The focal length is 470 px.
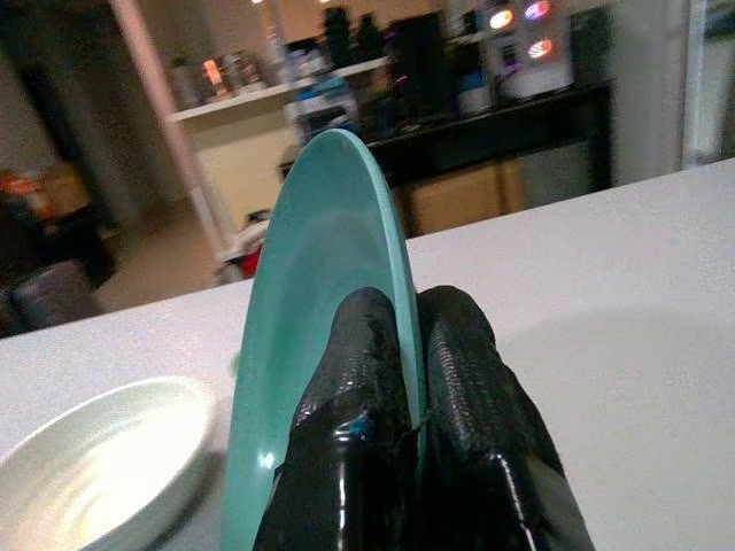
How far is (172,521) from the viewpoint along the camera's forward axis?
0.30 meters

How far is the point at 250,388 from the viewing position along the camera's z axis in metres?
0.24

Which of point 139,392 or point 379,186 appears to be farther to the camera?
point 139,392

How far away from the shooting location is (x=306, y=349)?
0.714 ft

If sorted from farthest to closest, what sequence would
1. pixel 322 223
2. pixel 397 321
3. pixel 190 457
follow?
pixel 190 457
pixel 322 223
pixel 397 321

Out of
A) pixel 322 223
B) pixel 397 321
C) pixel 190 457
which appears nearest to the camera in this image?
pixel 397 321

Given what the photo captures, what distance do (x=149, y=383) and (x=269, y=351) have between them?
0.19 metres

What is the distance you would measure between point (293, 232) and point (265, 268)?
3.0 centimetres

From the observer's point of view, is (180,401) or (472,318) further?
(180,401)

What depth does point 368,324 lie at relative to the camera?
77 mm

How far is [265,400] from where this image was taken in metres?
0.23

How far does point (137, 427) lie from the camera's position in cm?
36.7

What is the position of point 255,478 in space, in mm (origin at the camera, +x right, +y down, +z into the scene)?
(-53, 99, 224)

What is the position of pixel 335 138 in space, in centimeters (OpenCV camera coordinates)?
(-1.0, -4.3, 15.0)

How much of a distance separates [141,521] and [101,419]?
0.13 meters

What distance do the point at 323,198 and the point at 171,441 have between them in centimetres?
27.1

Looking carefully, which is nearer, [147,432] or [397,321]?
[397,321]

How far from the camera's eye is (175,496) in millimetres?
288

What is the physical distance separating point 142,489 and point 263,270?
22.6 centimetres

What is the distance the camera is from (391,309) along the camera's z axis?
84mm

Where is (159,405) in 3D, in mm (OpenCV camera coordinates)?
(-162, 105, 364)

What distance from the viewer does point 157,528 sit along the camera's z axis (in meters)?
0.29
